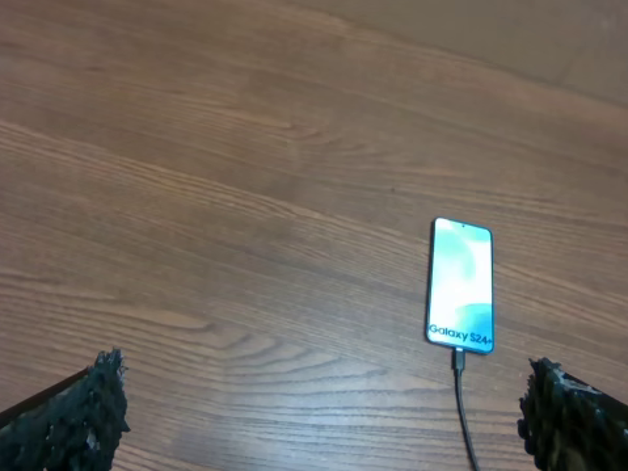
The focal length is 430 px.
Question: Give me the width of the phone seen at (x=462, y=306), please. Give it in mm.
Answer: 75 mm

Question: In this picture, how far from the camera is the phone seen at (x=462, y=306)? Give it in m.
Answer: 0.473 m

